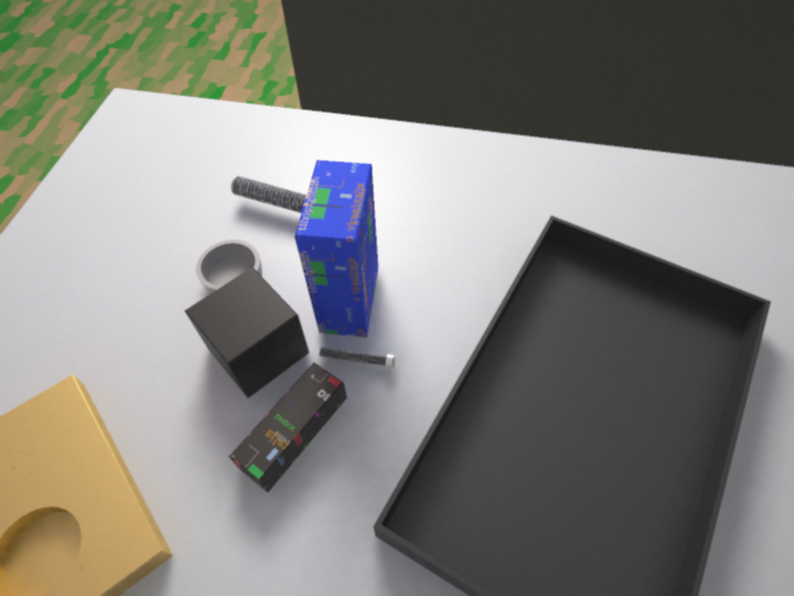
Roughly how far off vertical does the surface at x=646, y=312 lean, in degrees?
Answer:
90 deg
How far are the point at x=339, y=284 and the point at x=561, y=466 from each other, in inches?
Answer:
5 in
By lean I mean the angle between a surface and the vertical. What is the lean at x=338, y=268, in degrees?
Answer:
0 deg
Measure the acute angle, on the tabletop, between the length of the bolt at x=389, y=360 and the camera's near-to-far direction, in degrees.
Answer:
80 deg
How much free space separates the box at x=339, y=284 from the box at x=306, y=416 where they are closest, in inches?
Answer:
1 in
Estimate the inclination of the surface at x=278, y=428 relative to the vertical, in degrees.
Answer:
90 deg
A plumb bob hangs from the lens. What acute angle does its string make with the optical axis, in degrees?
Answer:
34 deg
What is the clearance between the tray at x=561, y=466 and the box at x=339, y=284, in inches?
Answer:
2 in
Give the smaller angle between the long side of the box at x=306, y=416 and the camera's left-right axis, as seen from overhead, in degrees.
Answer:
54 deg
